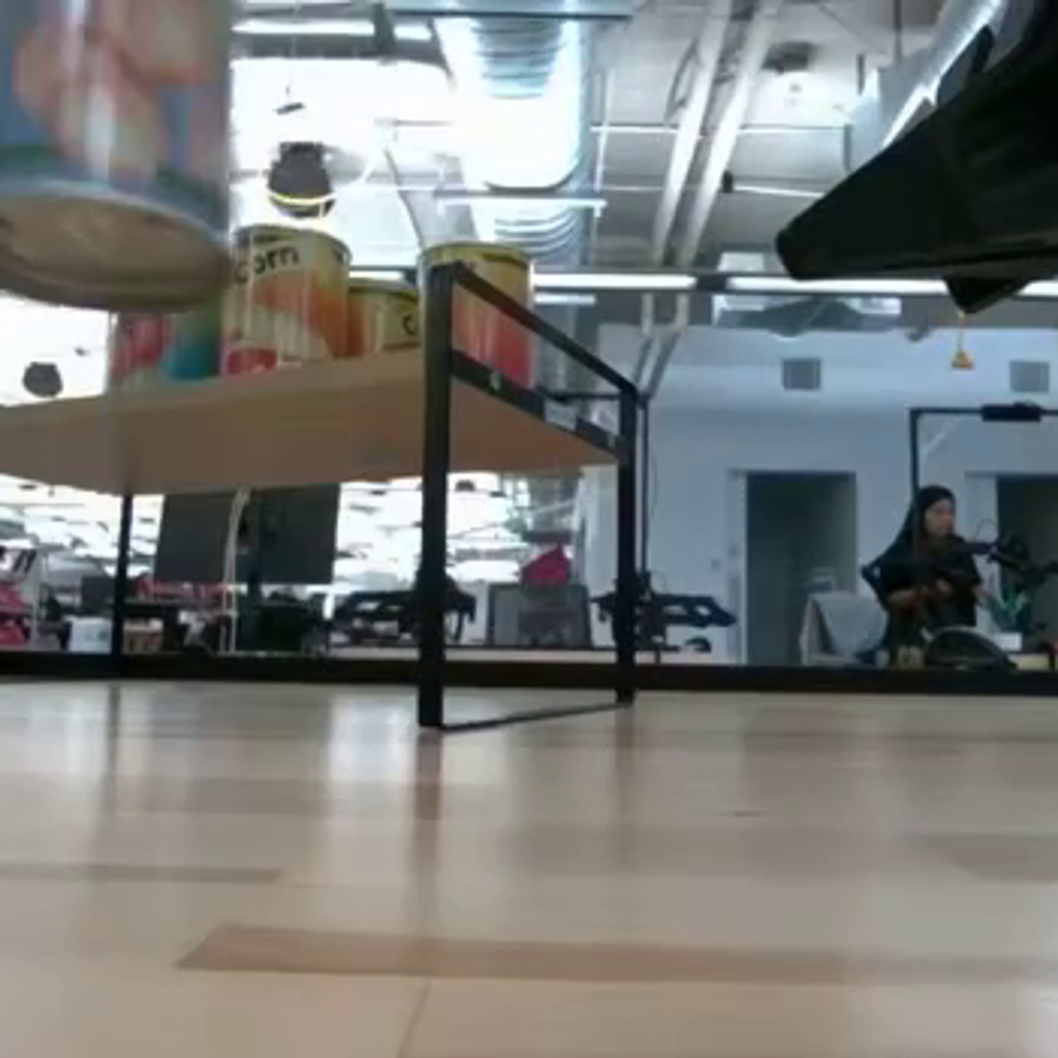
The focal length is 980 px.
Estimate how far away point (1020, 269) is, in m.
0.24
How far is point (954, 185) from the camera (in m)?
0.21
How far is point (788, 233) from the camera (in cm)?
22.3
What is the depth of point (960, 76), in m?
0.24
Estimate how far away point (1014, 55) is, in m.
0.20
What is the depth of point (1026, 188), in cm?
20.5
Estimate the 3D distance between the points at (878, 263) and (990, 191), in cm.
2.7
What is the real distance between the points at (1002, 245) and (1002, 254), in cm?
0.2
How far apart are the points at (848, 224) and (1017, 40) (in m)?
0.05
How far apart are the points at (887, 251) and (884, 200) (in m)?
0.01
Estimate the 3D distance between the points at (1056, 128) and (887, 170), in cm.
3.6
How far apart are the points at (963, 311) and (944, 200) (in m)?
0.11
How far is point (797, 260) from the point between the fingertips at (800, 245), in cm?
0.4
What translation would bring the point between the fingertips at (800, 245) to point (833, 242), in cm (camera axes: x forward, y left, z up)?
-0.7, -0.5, -0.1
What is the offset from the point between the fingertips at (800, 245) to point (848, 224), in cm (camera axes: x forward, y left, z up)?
-0.8, -0.8, 0.2
